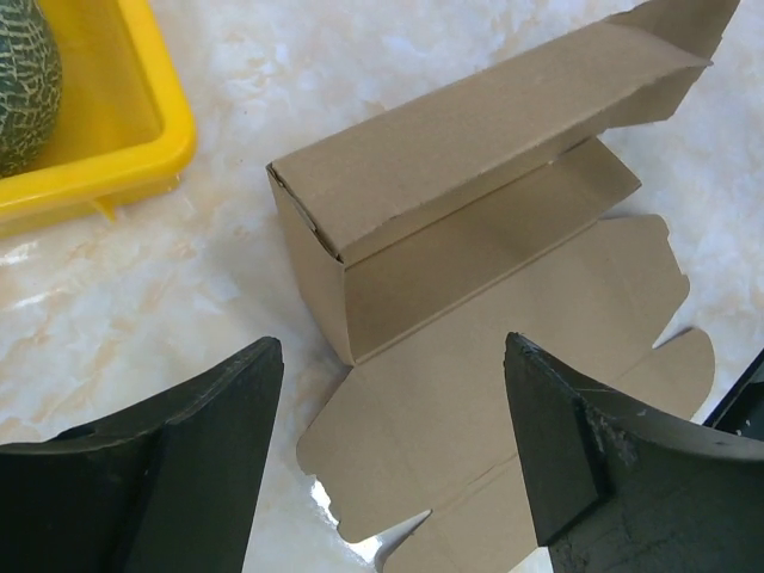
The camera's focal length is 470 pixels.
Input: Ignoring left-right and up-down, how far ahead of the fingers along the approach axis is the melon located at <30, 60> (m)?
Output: 0.090 meters
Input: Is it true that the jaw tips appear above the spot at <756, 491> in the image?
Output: Yes
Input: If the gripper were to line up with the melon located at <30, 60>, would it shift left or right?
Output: Left
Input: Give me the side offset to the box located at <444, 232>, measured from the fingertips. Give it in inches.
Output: Right: 1.2 inches
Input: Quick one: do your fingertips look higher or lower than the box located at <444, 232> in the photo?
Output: Lower
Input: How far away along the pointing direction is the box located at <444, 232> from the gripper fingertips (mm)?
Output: 120 millimeters
